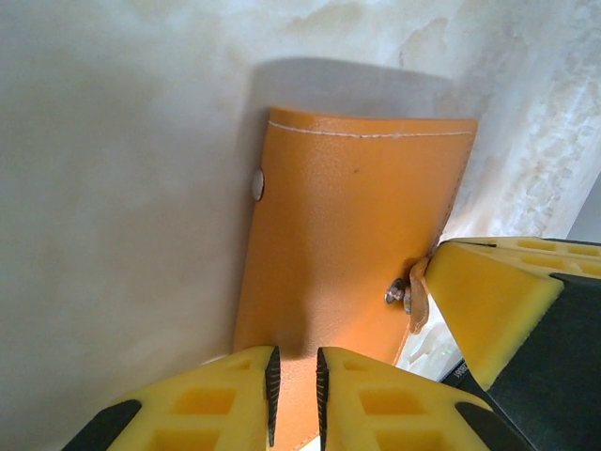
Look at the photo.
depth at point x=383, y=124: 7.8 cm.
point x=383, y=124 to point x=66, y=334 dist: 7.3 cm.
distance camera to point x=71, y=266: 6.1 cm.
depth to point x=516, y=89: 15.7 cm.
